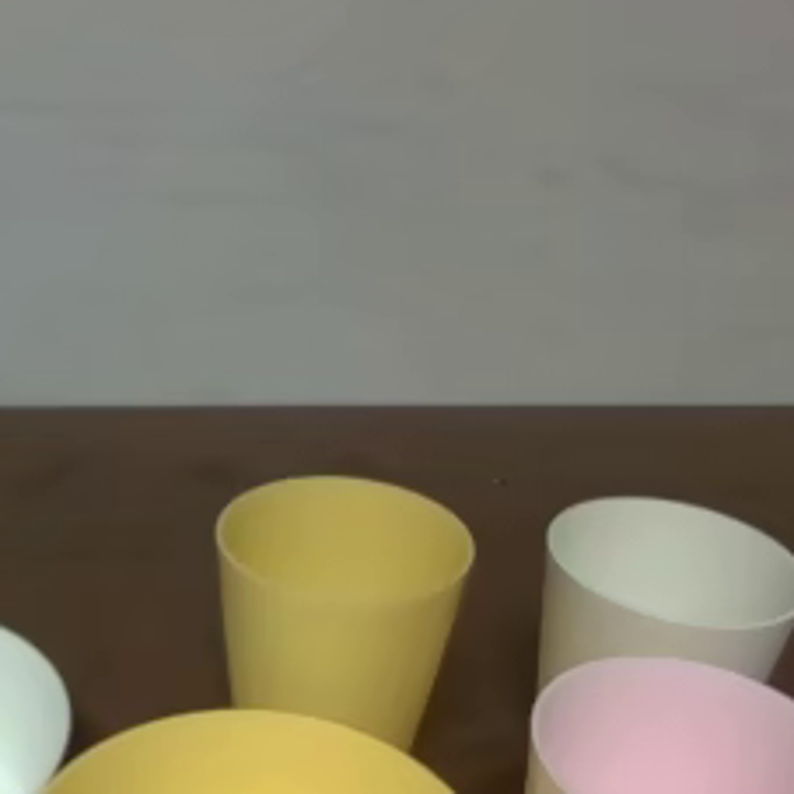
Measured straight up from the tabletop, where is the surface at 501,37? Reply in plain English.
The surface at 501,37 is 19.7 cm above the tabletop.
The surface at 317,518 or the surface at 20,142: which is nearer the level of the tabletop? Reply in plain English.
Of the surface at 317,518 and the surface at 20,142, the surface at 317,518 is lower.
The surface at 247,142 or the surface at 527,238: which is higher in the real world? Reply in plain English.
The one that's higher is the surface at 247,142.
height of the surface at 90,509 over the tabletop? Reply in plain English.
Measured up from the tabletop, the surface at 90,509 is at 0.0 cm.
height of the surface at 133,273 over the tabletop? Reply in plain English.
Measured up from the tabletop, the surface at 133,273 is at 7.4 cm.
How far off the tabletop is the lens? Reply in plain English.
The lens's height over the tabletop is 25.3 cm.
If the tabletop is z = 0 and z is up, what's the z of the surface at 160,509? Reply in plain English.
The surface at 160,509 is 0.0 cm above the tabletop.
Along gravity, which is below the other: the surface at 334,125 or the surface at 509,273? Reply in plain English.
The one that's lower is the surface at 509,273.
